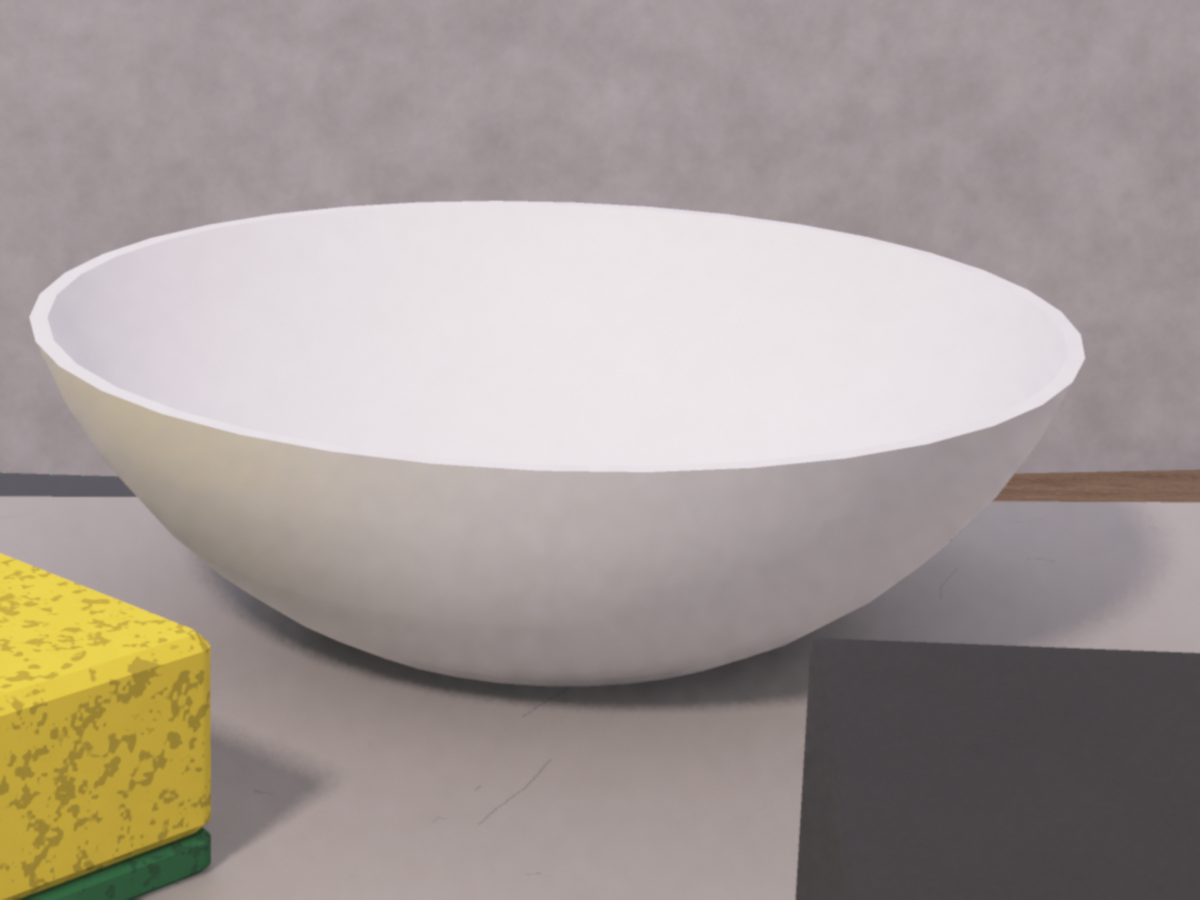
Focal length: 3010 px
How much is the distance from point (643, 448) to point (182, 554) (cm)? No need to be exact. roughly 10 centimetres
need distance point (1043, 133) to the bowl located at (554, 385)
[cm] No need to be exact. roughly 245 centimetres
Which is further into the scene, the bowl located at (554, 385) or point (653, 657)? the bowl located at (554, 385)
What distance is point (643, 448) from the camera at (cm)? No need to be exact. roughly 60 centimetres
Checking: how far is point (884, 741) from my camera right now (cm)? No need to be exact. roughly 33 centimetres
What's the camera's distance to point (1043, 133) (cm)? No need to be exact. roughly 300 centimetres
Report the depth value at point (806, 649). [cm] No need to be exact. roughly 53 centimetres
